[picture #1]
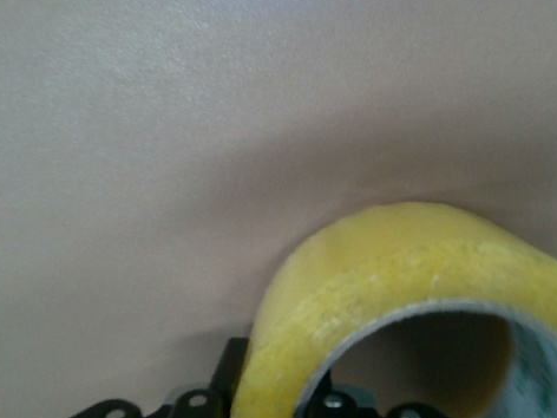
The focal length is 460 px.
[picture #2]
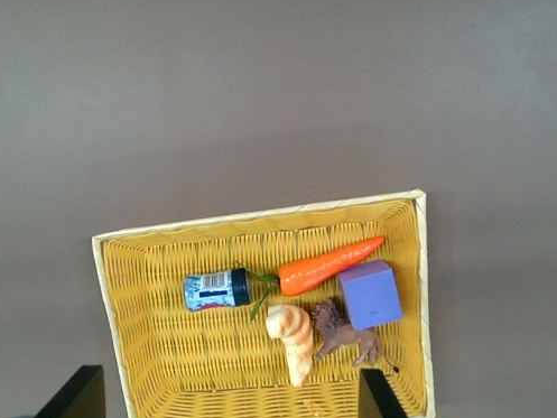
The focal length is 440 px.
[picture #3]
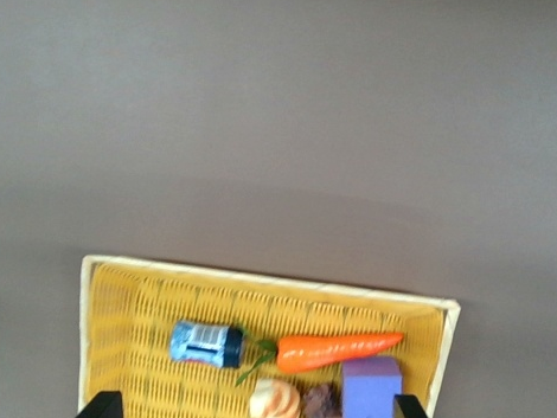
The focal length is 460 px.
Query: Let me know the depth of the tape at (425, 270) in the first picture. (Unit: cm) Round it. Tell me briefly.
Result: Approximately 10 centimeters.
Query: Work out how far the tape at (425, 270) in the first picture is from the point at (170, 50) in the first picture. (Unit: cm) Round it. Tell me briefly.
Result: Somewhere around 11 centimeters.
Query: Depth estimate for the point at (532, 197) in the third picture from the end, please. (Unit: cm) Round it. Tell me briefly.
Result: I'd say 15 centimeters.
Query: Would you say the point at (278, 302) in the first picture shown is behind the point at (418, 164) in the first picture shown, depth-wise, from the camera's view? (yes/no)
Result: no
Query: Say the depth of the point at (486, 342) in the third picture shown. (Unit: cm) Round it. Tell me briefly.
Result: Its depth is about 50 centimeters.
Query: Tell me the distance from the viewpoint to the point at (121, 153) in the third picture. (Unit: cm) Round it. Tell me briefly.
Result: Roughly 53 centimeters from the viewpoint.
